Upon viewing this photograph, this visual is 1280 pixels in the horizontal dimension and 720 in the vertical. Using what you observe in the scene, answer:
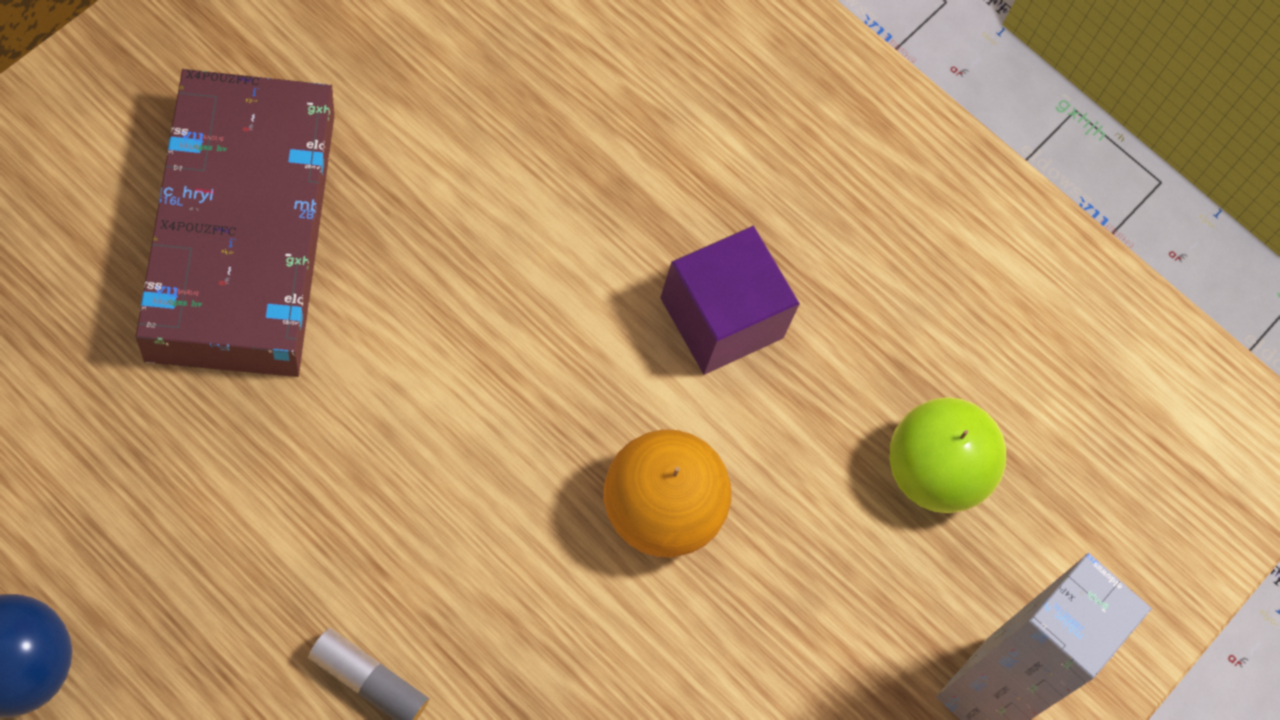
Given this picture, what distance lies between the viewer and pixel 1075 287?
4.043ft

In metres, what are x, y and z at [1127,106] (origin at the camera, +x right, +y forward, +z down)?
(0.588, 2.300, -0.306)

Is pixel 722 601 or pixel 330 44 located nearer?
pixel 722 601

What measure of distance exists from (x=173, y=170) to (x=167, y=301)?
86mm

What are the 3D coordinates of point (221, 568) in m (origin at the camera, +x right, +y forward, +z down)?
(-0.242, 1.102, 0.121)

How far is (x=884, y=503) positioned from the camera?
1162 millimetres

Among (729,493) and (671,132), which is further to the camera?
(671,132)

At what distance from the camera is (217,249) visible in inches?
44.53

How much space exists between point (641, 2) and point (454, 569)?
0.410 meters

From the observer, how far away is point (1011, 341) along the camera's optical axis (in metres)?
1.213

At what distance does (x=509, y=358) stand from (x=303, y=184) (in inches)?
6.42

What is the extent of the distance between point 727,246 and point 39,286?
0.417 m

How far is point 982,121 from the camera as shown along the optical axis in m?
2.316

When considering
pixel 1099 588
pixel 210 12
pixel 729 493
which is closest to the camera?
pixel 1099 588

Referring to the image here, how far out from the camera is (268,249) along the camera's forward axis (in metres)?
1.135

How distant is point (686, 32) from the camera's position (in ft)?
4.170

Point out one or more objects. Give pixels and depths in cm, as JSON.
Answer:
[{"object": "box", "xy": [237, 224], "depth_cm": 113.8}]

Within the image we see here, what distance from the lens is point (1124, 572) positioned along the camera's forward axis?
3.816ft
